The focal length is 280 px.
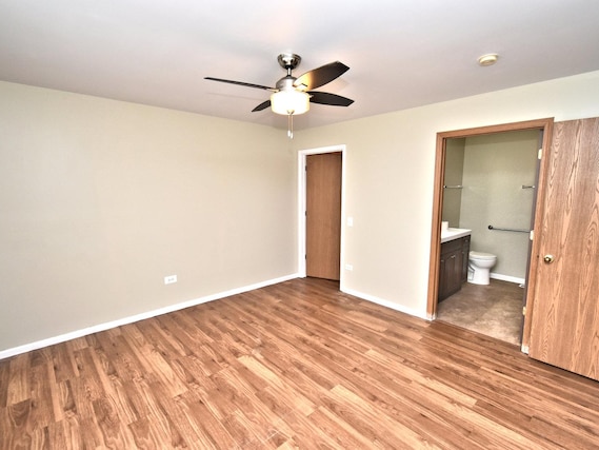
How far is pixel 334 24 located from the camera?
1586 mm

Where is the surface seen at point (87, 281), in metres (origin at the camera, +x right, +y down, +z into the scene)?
(-2.22, 0.60, 3.08)

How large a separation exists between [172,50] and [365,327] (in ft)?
10.1

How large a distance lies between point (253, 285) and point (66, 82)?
313 cm

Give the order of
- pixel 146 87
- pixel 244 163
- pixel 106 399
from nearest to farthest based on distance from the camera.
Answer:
1. pixel 106 399
2. pixel 146 87
3. pixel 244 163

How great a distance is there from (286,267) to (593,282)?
3695 millimetres

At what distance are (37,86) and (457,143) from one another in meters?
5.36

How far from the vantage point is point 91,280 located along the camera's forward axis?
309 centimetres

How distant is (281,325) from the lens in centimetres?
324

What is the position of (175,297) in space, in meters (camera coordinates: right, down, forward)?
(-1.58, 0.93, 3.68)

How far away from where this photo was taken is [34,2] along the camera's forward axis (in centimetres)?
147

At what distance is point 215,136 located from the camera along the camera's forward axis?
376cm

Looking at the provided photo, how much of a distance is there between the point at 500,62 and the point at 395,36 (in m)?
0.94

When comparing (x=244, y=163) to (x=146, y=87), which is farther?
(x=244, y=163)

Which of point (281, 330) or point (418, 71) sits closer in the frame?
point (418, 71)

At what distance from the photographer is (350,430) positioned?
1.81 metres

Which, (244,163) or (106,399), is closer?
(106,399)

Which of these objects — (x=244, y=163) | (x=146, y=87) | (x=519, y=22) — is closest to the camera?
(x=519, y=22)

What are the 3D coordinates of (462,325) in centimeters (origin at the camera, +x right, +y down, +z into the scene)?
(186, 114, 313)

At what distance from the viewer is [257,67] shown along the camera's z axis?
2.17 meters

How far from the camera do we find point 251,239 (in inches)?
169

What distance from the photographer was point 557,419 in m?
1.83

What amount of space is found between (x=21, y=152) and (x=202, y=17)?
2321 millimetres
